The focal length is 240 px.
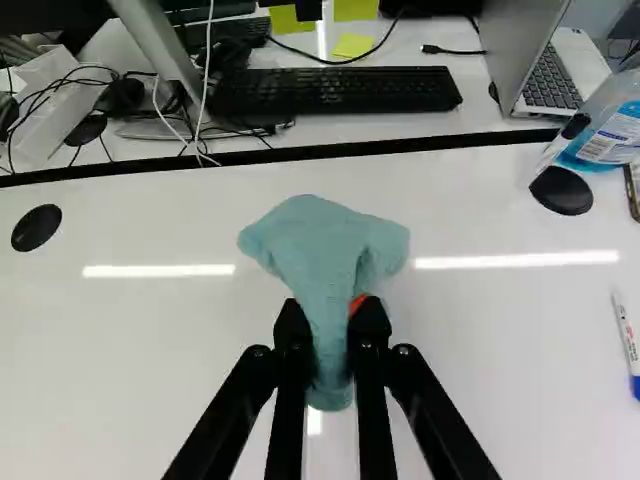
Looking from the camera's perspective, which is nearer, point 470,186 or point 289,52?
point 470,186

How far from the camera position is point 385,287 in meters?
0.305

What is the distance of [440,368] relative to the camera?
0.864 feet

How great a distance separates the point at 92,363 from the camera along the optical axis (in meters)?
0.285

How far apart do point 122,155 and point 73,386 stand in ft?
1.225

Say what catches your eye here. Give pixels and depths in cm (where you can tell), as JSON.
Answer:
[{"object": "black keyboard", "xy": [340, 90], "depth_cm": 41.5}, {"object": "bunched teal-green cloth towel", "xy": [325, 245]}]

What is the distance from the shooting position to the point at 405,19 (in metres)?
0.557

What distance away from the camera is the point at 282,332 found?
0.128 m

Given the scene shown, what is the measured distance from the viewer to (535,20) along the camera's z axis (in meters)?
0.315

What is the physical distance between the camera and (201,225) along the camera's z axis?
36.0 cm

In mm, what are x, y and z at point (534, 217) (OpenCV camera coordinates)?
(290, -46, 334)

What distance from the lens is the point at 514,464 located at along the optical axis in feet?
0.735

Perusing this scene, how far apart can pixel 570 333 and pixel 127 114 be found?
0.753 meters

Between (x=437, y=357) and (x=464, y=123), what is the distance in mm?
385

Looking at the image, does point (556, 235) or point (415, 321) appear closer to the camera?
point (415, 321)

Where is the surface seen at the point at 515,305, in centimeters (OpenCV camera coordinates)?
(22.5, 6.7, 28.6)

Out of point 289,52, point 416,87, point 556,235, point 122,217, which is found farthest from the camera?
point 289,52

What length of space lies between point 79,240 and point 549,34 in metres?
0.720
